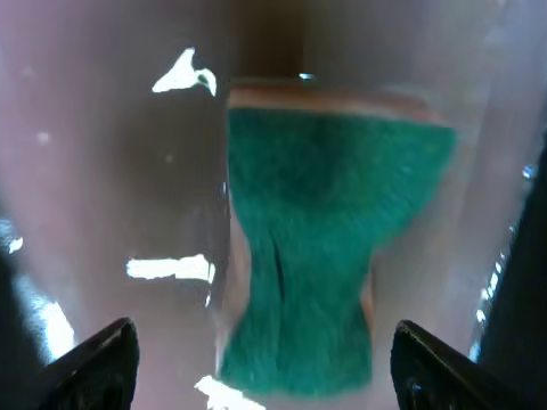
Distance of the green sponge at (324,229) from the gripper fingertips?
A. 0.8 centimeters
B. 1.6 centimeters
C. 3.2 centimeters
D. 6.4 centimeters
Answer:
C
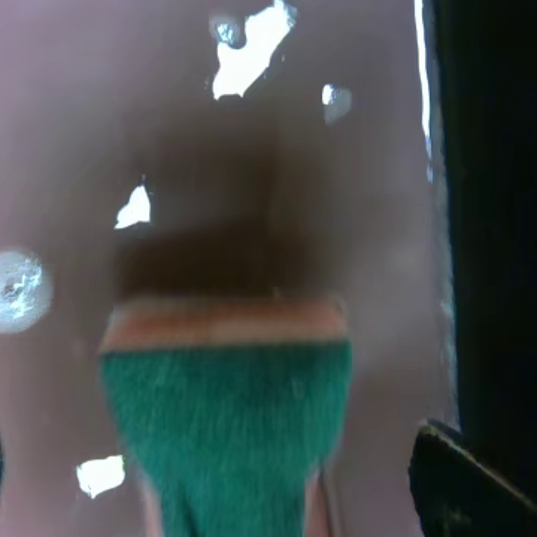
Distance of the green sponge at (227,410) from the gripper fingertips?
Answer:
0.9 centimeters.
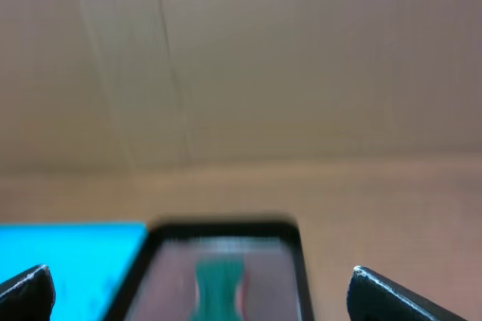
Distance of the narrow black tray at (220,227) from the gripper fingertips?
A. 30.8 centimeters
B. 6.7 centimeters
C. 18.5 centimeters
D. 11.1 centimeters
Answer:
A
